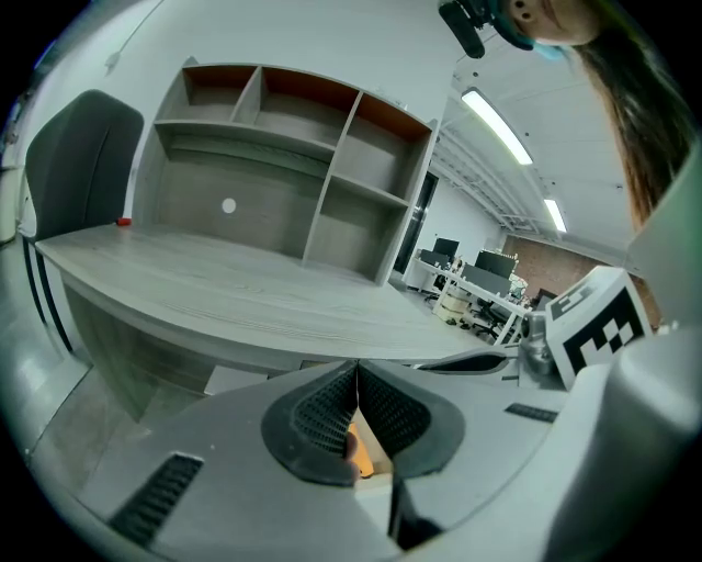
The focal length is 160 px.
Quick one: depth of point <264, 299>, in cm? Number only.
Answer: 24.5
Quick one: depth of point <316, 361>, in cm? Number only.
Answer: 17.9
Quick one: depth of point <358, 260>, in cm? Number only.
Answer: 61.9
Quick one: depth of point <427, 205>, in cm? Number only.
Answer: 319.1
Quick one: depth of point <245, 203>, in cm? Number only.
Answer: 46.8
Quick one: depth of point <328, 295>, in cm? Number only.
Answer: 34.0
